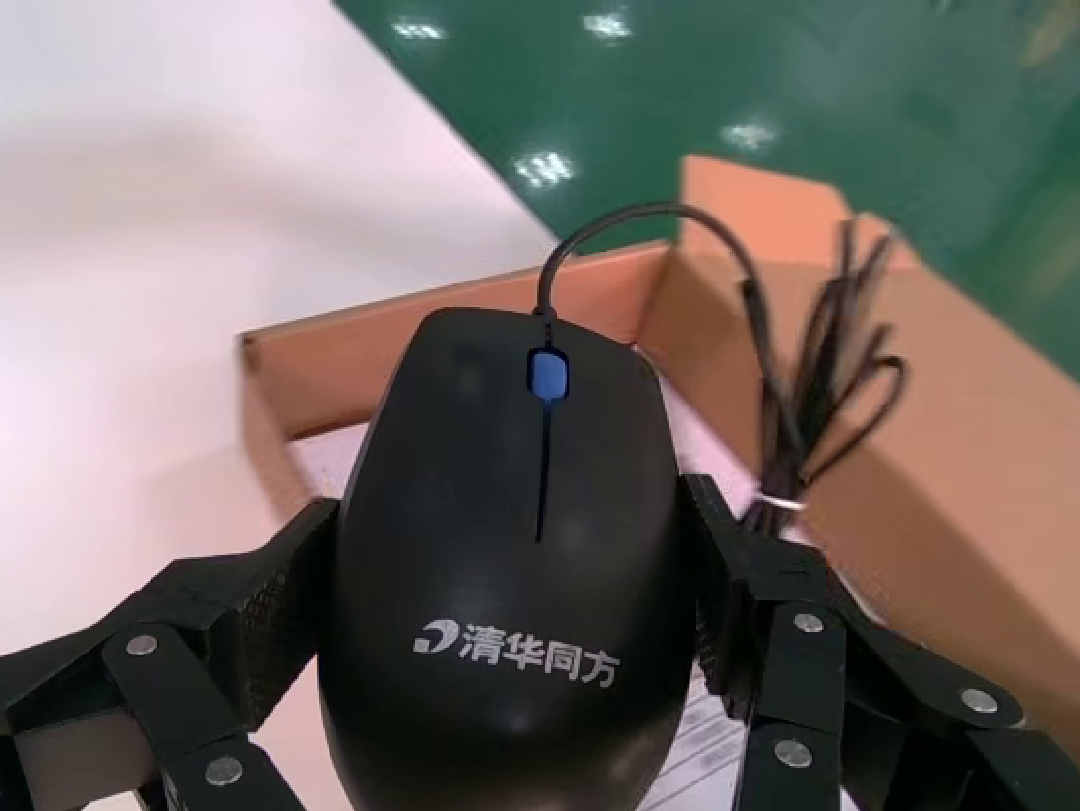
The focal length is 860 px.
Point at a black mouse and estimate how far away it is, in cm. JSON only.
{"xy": [508, 640], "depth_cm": 12.2}
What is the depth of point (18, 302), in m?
0.341
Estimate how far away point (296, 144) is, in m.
0.456
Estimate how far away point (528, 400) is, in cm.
14.2
